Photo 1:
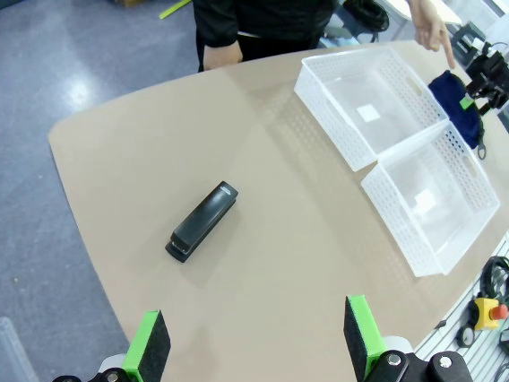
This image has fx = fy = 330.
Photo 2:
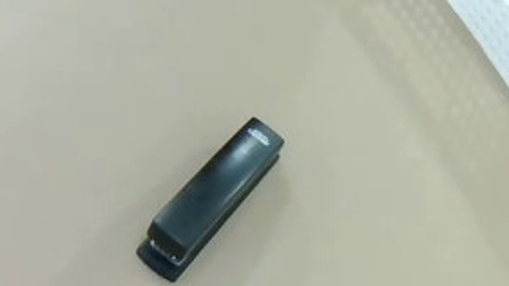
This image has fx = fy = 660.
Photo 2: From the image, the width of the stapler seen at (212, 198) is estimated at 35 mm.
